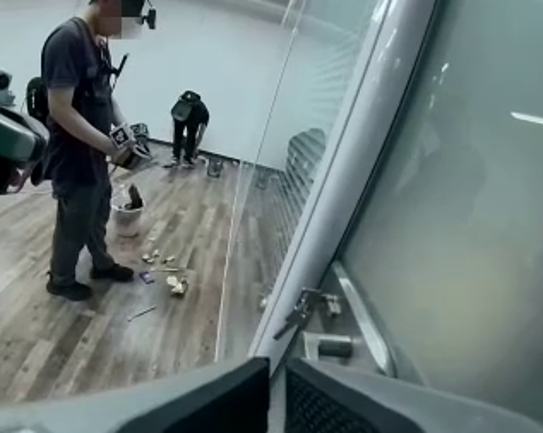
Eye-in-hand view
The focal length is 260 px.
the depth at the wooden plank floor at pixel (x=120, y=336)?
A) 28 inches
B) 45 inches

B) 45 inches

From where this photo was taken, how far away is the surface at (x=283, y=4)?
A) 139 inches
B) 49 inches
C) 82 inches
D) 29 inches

A) 139 inches

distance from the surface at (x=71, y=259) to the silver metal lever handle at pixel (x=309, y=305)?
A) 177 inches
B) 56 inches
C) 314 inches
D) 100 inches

B) 56 inches

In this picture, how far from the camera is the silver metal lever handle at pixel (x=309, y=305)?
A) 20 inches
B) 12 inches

B) 12 inches

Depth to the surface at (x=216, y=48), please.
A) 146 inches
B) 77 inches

A) 146 inches

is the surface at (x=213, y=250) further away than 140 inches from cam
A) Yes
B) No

B) No

